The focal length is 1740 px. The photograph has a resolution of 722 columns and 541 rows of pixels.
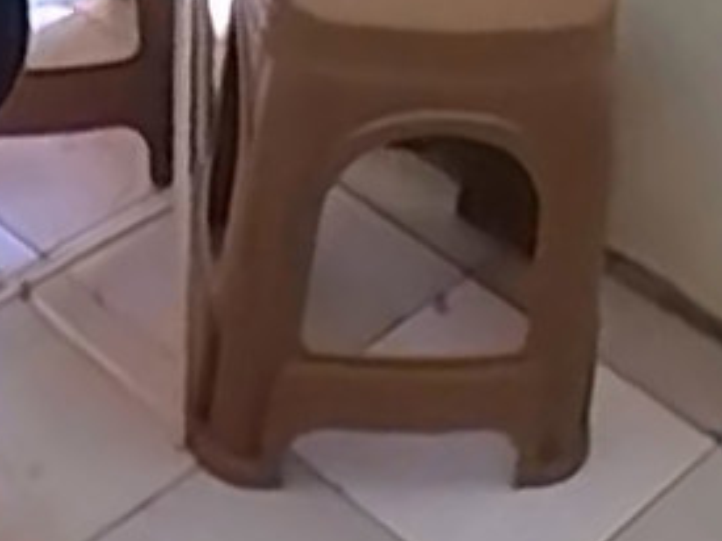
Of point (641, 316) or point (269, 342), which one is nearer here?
point (269, 342)

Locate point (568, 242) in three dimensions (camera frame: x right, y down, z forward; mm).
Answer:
(160, -21, 1354)

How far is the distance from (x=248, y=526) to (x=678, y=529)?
0.37m

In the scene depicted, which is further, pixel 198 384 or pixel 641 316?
pixel 641 316

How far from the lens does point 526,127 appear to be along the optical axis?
133.1 cm

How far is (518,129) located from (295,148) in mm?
171

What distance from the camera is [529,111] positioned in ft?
4.36

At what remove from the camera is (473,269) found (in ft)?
5.49

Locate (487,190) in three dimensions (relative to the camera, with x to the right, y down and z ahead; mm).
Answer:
(126, -80, 1752)

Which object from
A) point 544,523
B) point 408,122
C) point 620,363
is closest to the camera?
point 408,122

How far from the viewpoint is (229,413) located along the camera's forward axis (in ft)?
4.85

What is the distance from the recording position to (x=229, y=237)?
4.634ft

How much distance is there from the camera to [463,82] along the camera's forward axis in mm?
1318

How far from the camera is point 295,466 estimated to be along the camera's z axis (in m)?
1.50

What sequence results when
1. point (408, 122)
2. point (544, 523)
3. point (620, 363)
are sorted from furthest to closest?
point (620, 363)
point (544, 523)
point (408, 122)

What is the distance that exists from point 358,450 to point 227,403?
0.12 meters

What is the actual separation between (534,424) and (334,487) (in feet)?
0.59

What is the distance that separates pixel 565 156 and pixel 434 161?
1.567 ft

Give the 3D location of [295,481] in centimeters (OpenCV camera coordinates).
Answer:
(-5.7, 18.3, 150.3)

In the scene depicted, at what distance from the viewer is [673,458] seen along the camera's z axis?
5.161 ft

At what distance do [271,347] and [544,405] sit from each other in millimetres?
260

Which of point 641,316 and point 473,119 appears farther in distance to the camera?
point 641,316

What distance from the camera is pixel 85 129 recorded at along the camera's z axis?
174.2 centimetres
